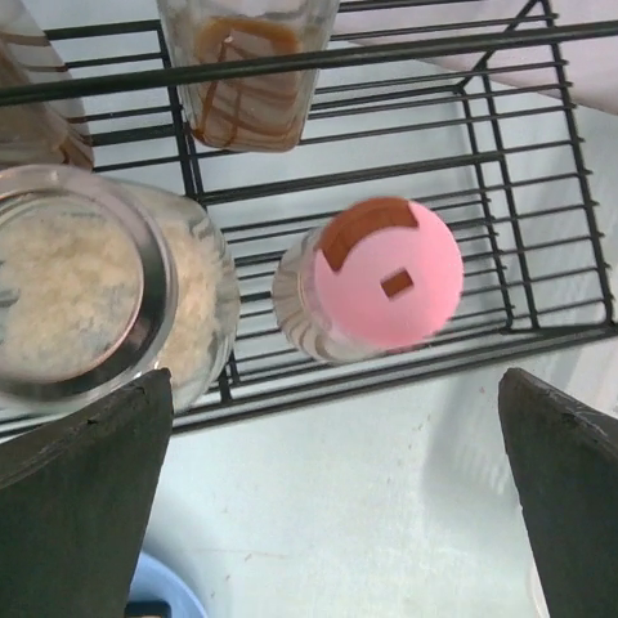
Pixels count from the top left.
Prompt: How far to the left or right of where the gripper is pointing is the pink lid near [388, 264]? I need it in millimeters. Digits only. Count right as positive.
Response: 16

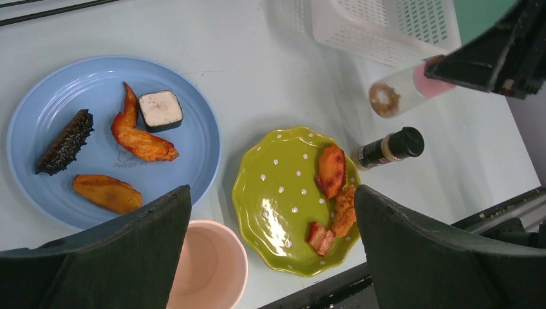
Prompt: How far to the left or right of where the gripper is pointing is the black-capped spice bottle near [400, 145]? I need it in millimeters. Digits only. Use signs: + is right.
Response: 163

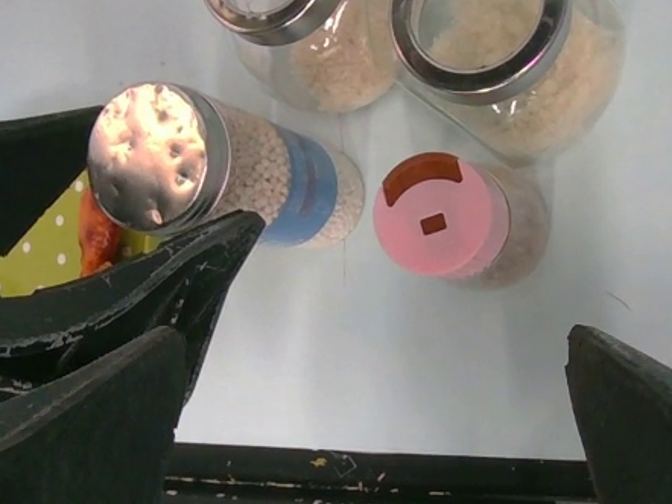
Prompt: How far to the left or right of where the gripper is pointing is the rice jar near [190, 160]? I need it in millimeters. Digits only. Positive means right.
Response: -67

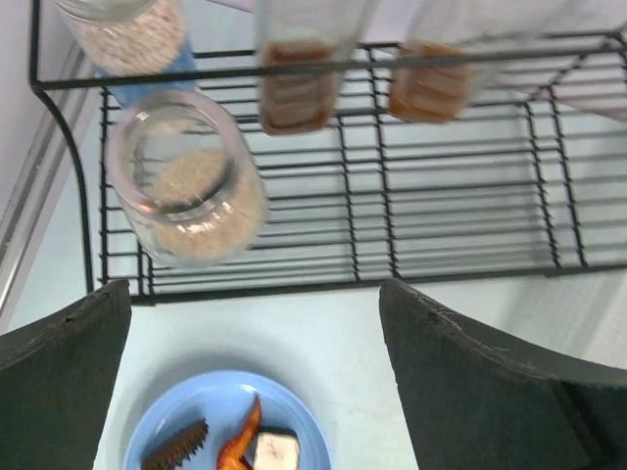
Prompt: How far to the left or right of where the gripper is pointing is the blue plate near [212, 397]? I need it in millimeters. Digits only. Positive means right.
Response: -46

